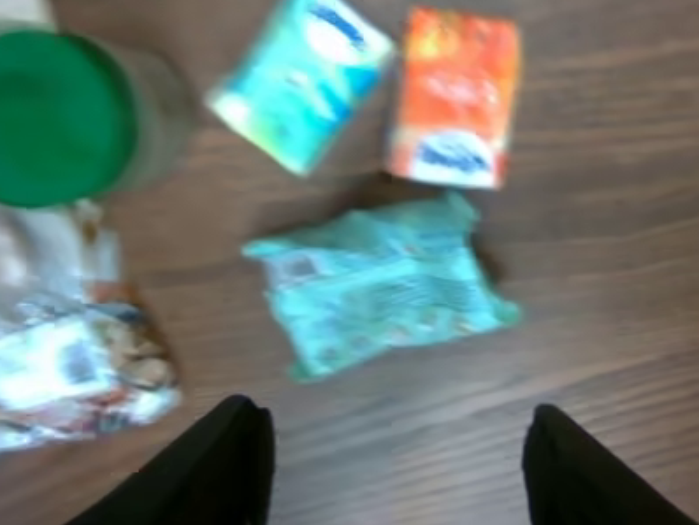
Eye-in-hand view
Gripper-to-round green lid alignment offset, please. Use cm.
12.4 cm left / 2.4 cm up
How far forward of the tool tip is the round green lid, along the tool axis in cm?
12.6 cm
